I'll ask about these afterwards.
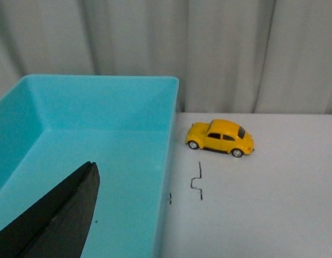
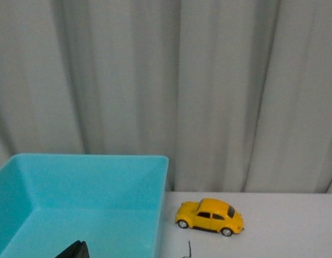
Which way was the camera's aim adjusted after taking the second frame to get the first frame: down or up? down
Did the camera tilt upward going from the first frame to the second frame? yes
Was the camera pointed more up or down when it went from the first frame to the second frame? up
